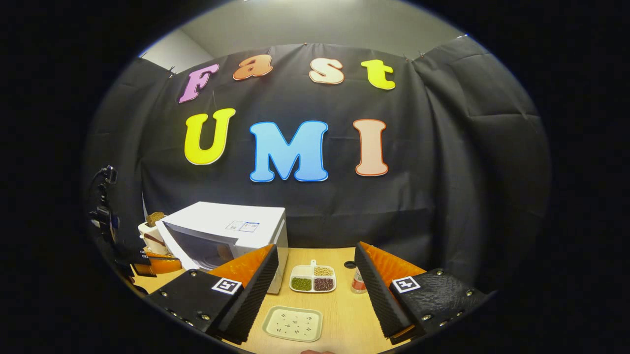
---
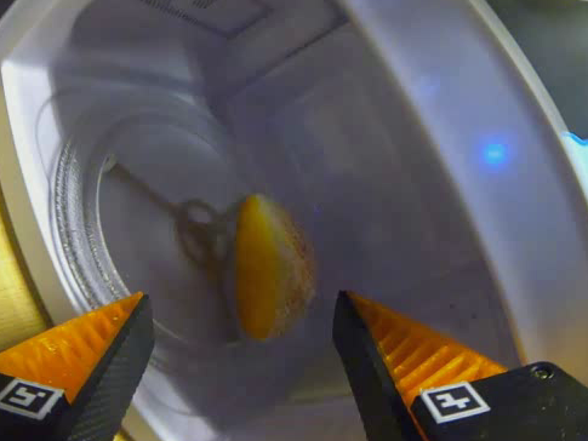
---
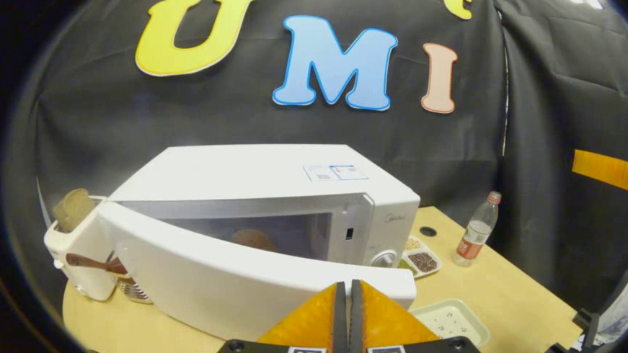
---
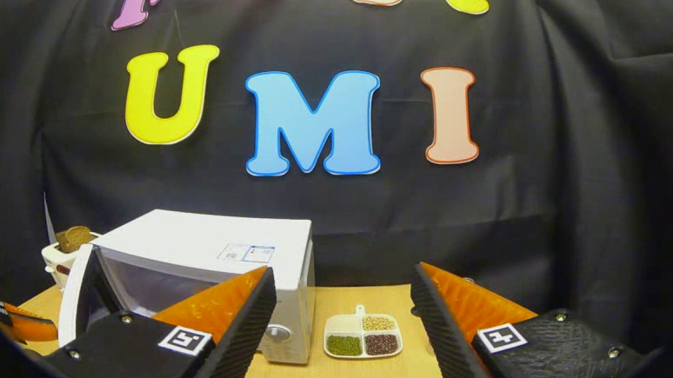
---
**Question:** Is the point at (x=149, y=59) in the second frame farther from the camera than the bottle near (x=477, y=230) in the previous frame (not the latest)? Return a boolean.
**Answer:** False

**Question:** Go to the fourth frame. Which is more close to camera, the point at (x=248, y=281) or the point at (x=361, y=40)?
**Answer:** The point at (x=248, y=281)

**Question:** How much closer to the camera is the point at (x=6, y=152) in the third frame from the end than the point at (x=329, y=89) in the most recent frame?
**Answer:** 47.4 cm

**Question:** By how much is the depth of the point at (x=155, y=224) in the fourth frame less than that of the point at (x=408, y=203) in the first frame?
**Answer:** 12.9 cm

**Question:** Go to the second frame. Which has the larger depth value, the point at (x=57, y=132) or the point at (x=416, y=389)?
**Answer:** The point at (x=57, y=132)

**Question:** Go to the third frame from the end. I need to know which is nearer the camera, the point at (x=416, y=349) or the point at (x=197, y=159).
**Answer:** The point at (x=416, y=349)

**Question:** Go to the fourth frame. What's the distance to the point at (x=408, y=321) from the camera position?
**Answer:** 55.8 cm

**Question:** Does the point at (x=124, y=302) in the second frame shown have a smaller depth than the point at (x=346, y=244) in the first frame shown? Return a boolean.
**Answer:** True

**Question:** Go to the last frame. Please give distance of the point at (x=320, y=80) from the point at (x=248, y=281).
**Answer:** 61.6 cm

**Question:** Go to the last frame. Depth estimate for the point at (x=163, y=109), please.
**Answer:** 62.1 cm

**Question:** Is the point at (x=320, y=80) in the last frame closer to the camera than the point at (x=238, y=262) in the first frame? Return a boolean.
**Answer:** False

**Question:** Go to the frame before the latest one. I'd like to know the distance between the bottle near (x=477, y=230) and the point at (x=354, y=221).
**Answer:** 34.4 cm

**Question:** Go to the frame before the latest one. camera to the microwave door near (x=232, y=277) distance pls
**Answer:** 14.0 cm

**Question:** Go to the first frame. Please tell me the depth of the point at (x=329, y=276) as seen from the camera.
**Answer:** 44.8 cm

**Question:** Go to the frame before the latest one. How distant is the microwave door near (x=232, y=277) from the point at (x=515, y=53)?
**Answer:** 126.8 cm

